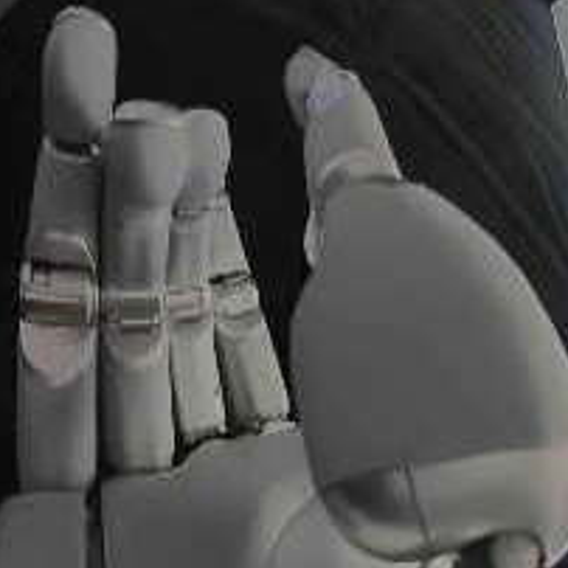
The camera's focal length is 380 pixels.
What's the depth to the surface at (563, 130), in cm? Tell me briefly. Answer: The surface at (563, 130) has a depth from the camera of 151.3 cm.
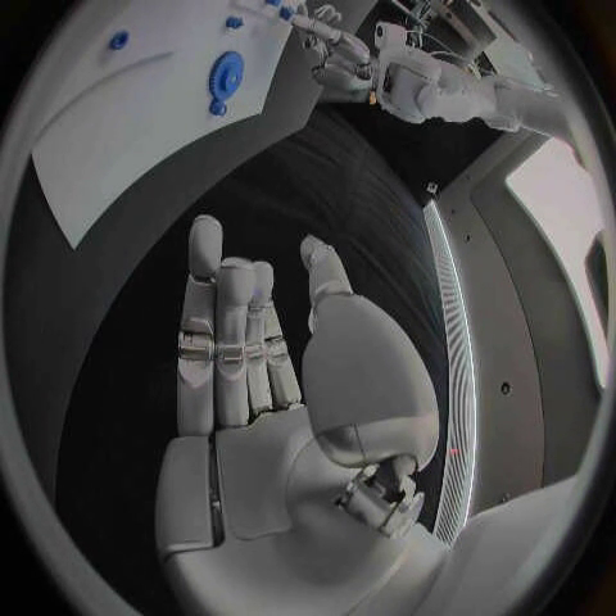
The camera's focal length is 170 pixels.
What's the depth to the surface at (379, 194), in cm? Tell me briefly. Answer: The surface at (379, 194) has a depth from the camera of 149.5 cm.
